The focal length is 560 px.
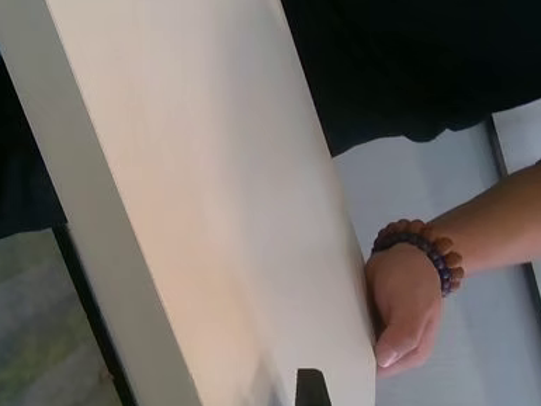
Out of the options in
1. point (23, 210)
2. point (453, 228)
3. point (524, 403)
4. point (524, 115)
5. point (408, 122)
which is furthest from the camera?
point (524, 403)

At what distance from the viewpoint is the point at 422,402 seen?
1.225 meters

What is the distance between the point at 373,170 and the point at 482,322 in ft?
1.245

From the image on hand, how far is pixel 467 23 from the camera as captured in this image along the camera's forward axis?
499 millimetres

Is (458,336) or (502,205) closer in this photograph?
(502,205)

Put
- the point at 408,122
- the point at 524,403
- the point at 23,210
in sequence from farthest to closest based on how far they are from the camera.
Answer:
1. the point at 524,403
2. the point at 23,210
3. the point at 408,122

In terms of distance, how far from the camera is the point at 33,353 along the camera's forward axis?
3.810ft

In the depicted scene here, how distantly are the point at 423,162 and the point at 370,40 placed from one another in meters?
0.626

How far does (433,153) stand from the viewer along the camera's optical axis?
110.4 cm

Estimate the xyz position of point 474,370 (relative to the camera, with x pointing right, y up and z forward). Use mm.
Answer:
(421, -349, 1181)

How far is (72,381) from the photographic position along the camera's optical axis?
1256 millimetres

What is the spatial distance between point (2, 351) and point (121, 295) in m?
1.128

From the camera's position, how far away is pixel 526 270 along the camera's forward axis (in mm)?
1109

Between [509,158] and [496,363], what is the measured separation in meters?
0.422

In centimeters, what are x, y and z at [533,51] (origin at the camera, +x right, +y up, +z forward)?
(22.4, 13.0, 51.1)

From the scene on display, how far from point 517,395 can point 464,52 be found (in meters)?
0.900

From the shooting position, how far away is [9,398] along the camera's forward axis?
1064mm

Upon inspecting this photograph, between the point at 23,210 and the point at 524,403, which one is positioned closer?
the point at 23,210

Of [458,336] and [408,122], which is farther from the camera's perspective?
[458,336]

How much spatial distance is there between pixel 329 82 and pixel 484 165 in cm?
63.5

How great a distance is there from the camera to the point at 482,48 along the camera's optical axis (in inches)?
20.22

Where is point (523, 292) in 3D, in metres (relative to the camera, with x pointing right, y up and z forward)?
(0.488, -0.176, 1.122)

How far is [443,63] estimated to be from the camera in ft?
1.733
